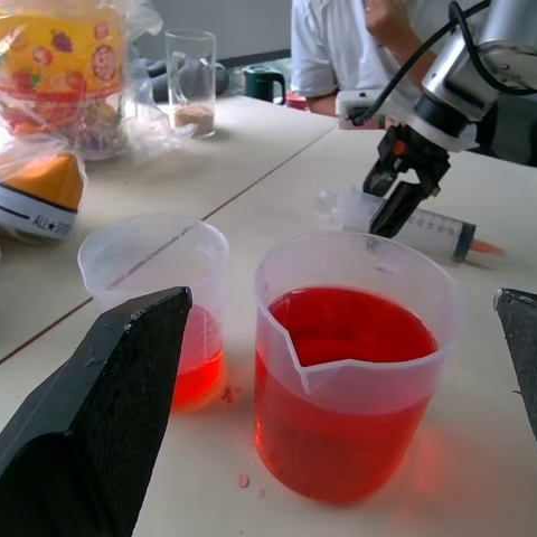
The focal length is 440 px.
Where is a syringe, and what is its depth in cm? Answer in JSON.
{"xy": [433, 234], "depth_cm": 40.7}
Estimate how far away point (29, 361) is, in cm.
27.0
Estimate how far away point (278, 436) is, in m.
0.201
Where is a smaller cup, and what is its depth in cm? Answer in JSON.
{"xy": [200, 62], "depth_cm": 58.3}
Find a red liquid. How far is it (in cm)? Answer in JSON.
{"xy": [361, 332], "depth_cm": 23.8}
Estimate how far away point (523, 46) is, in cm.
29.0
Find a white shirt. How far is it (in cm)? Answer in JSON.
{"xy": [337, 55], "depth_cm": 97.7}
